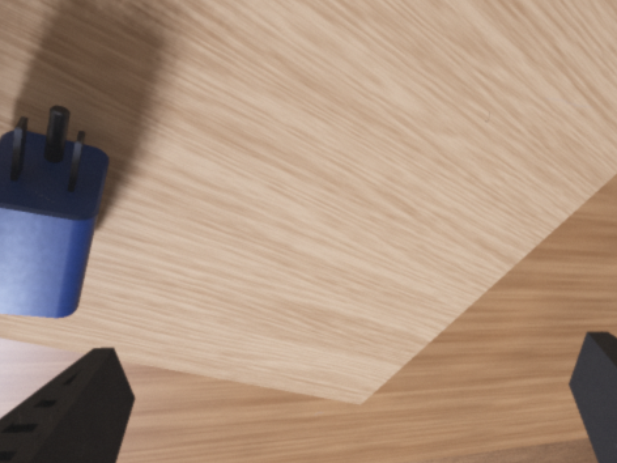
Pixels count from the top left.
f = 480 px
Q1. Which one is less deep in the scene, the surface at [230, 399] or the surface at [425, 47]?
A1. The surface at [425, 47]

Q2. Report the depth value at the plug seen at [34, 221]. Give it in millimetres.
A2. About 124 mm

Q3. In this image, is the surface at [570, 171] over 90 mm away from the camera?
A3. Yes

Q4. The surface at [251, 342] or the surface at [492, 118]: which one is farther away from the camera?
A4. The surface at [251, 342]

Q5. Determine whether the surface at [421, 412] is located at a distance greater than 700 mm from the camera.
A5. No

